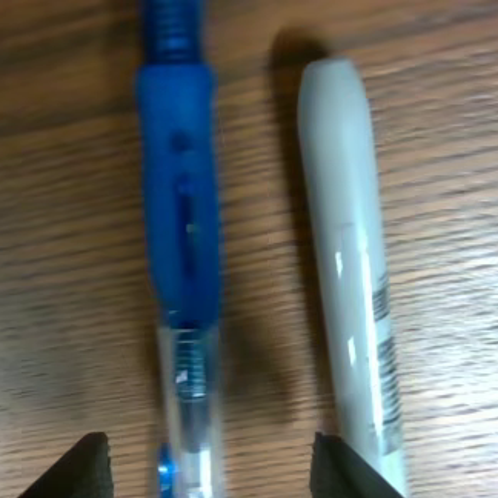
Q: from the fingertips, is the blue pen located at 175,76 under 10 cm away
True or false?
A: true
